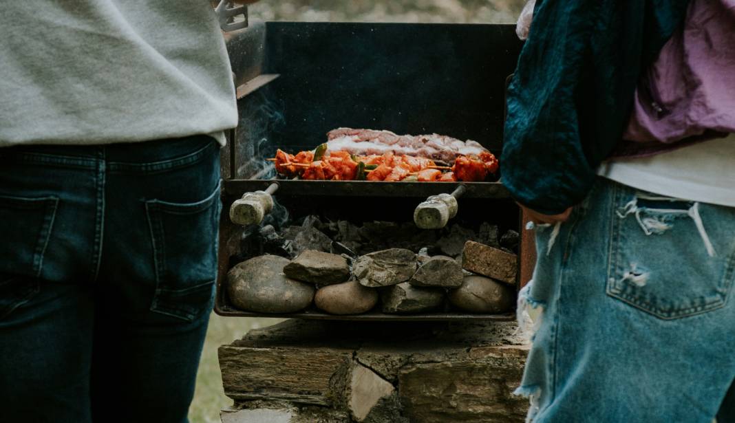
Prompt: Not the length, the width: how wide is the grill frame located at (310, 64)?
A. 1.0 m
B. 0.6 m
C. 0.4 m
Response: B

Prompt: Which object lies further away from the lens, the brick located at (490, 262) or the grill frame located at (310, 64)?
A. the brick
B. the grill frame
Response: B

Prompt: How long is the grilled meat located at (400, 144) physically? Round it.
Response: 0.3 m.

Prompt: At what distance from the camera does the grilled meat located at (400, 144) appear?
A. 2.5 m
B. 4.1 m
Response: A

